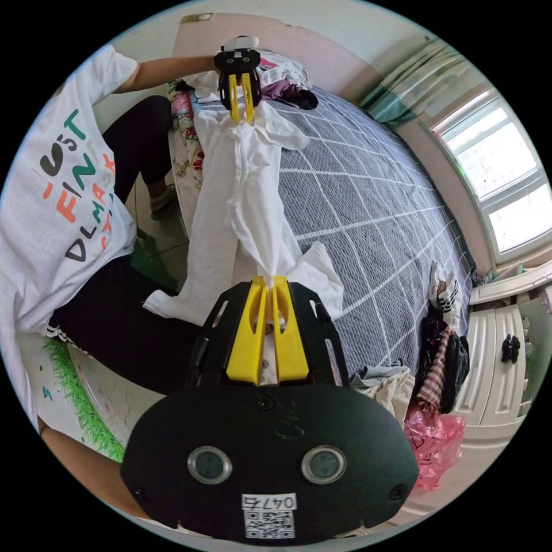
Input: Give me the range from the camera to point (392, 401). Use metres.
Output: 0.321
Input: Give me the range from the camera to point (299, 202). Use metres.
Output: 0.371
Input: Give me the range from the camera to point (417, 252). Use metres.
Output: 0.549
Input: Give me the range from the camera to point (360, 147). Use metres.
Output: 0.600
Input: Give me the range from the camera to point (416, 230). Use metres.
Output: 0.601
Input: Give me the range from the camera to point (411, 241). Use metres.
Output: 0.549
Input: What's the depth to point (349, 288) in metres?
Output: 0.374
